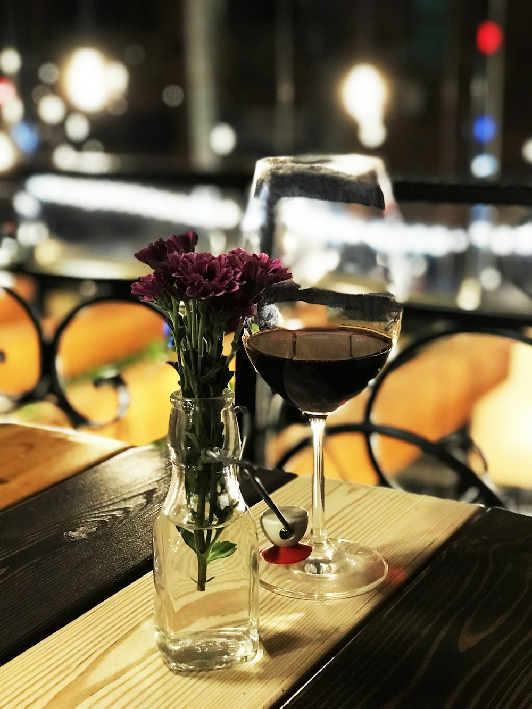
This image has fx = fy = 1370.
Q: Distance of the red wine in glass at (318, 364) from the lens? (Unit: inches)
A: It's 27.3 inches away.
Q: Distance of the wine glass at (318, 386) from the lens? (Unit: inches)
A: It's 27.6 inches away.
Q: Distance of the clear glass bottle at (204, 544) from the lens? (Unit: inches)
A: It's 24.3 inches away.
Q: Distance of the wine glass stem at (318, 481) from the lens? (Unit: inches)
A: It's 27.8 inches away.
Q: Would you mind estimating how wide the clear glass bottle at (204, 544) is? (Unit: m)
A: Best guess: 0.046 meters.
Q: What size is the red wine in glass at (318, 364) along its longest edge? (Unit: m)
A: I'd guess 0.068 meters.
